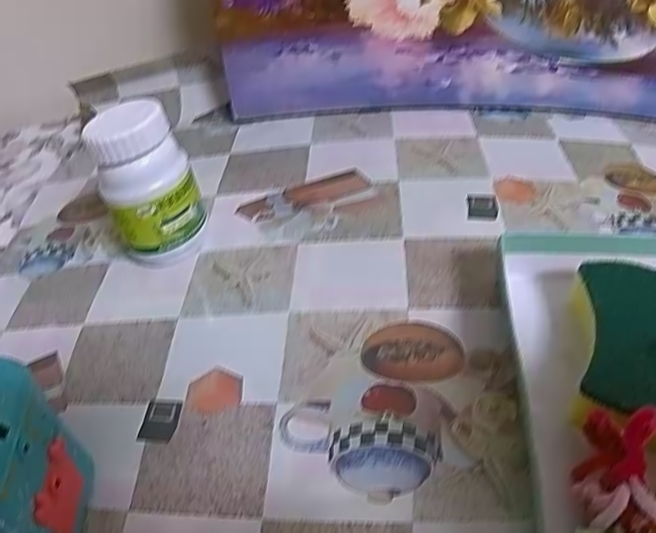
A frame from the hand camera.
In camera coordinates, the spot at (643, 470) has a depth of 19.6 cm.
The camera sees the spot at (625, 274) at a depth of 27.2 cm.
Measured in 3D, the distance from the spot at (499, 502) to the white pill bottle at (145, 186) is 25.7 cm.
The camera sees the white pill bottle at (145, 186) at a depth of 32.3 cm.
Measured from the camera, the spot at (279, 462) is 24.9 cm away.
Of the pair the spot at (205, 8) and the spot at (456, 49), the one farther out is the spot at (205, 8).
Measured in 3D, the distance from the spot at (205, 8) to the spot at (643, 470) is 55.3 cm.
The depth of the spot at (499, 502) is 22.2 cm.
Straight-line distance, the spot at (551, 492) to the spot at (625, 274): 12.5 cm.
